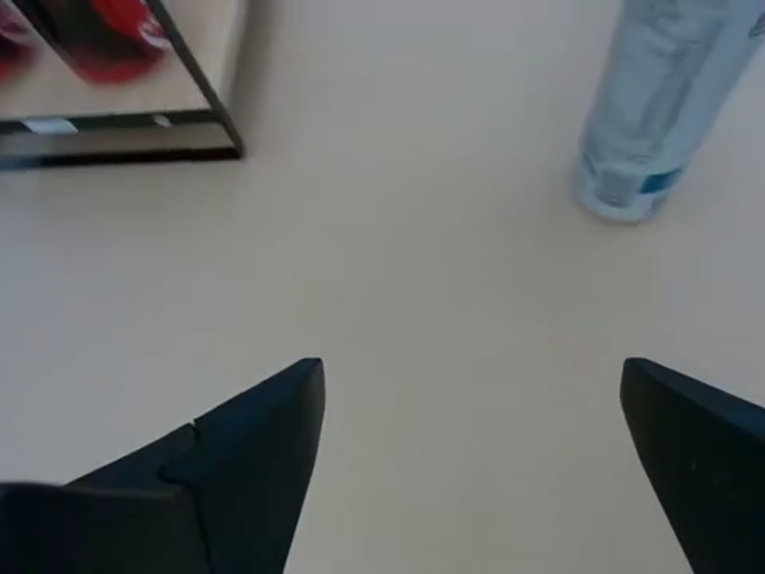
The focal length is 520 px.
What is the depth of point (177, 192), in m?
0.327
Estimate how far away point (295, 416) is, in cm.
8.8
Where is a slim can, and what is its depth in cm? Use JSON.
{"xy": [660, 112], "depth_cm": 20.6}
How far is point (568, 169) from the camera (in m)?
0.316
